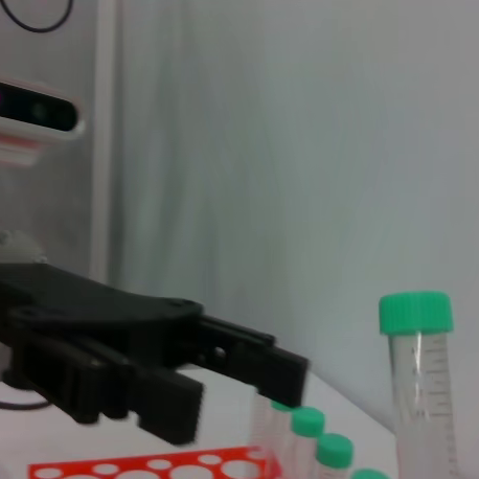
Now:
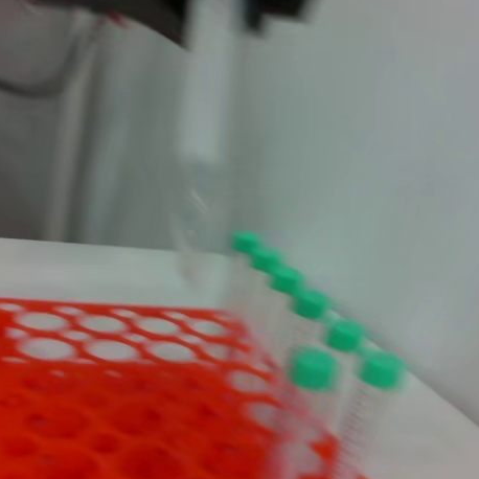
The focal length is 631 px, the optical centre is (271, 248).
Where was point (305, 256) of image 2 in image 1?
[338, 362]
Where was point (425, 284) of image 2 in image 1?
[458, 389]
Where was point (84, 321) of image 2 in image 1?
out of view
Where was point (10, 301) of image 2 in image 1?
[51, 466]
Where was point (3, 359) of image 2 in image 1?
out of view
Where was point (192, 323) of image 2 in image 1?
[226, 467]
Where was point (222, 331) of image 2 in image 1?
[255, 472]
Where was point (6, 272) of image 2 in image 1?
[49, 421]
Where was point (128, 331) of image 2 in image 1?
out of view
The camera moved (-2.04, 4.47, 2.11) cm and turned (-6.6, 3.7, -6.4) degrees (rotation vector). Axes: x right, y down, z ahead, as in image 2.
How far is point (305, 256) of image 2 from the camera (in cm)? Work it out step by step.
Same point in image 1: (338, 362)
Lens distortion: small
With the camera's turn undone = (338, 362) rotated by (6.6, -3.7, 6.4) degrees = (288, 292)
Parallax in y = 292 - 256 = 36 px
Pixels from centre = 292 - 248 = 44 px
Depth = (focal length * move down - pixels from centre * move ahead) / parallax = (631 * 4.47 - 44 * 2.11) / 36 = (2820.57 - 92.84) / 36 = 2727.73 / 36 = 75.8 cm
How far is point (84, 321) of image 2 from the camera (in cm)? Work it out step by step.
Same point in image 1: out of view, so can't triangulate
Depth ≈ 42.5 cm
